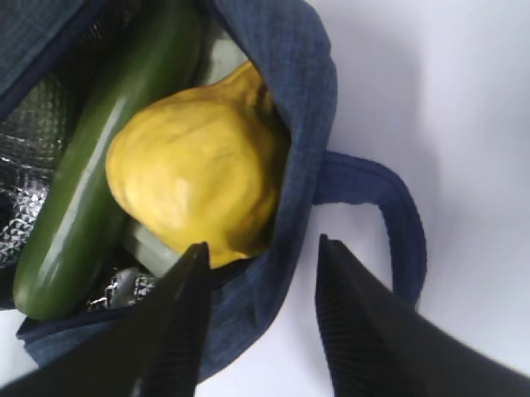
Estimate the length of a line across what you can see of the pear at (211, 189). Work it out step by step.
Actual size ≈ 6.4 cm
Edge pixels: (169, 96), (242, 258)
Size in pixels = √((242 - 169)² + (258 - 96)²) = 178 px
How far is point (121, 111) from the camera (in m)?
0.183
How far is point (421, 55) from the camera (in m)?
0.217
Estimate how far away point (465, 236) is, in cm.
18.8
